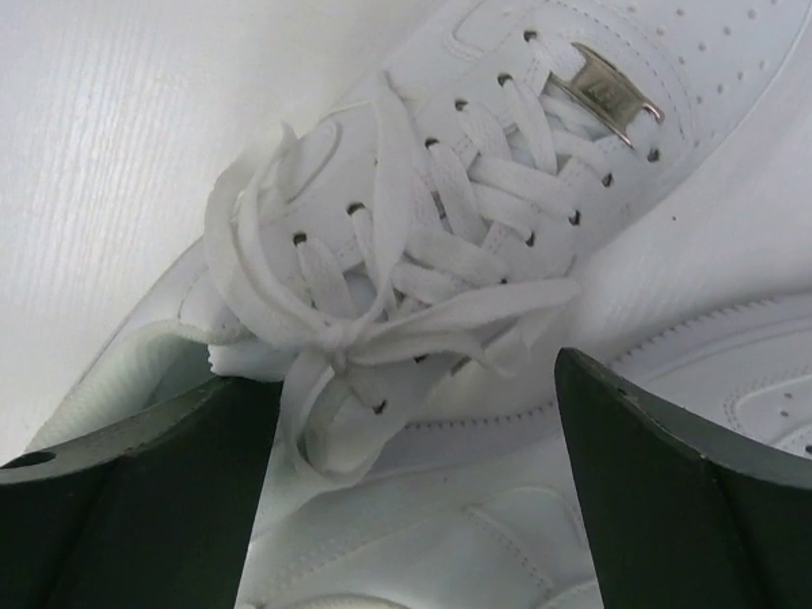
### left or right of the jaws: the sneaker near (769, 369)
right

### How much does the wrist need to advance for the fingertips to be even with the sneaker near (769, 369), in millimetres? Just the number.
14

